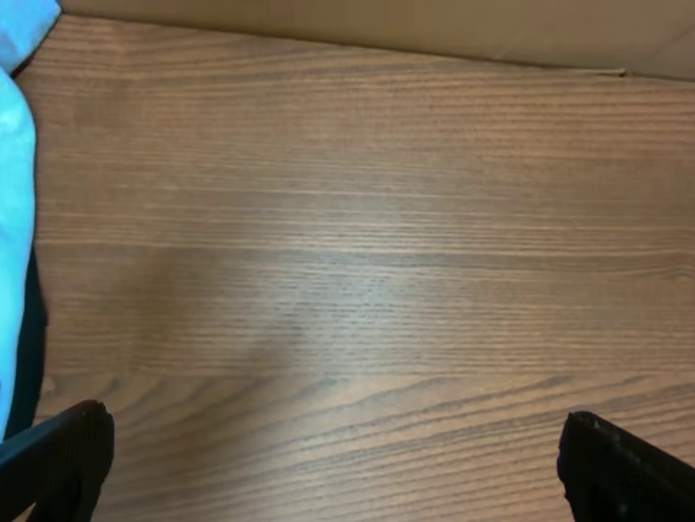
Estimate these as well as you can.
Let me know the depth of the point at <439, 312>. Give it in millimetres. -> 360
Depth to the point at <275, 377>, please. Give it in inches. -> 13.0
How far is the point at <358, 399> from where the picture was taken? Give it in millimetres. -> 340
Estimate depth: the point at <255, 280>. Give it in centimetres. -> 33.7
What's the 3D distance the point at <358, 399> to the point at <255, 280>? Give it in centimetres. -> 11.3
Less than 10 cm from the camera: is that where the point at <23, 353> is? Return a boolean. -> false
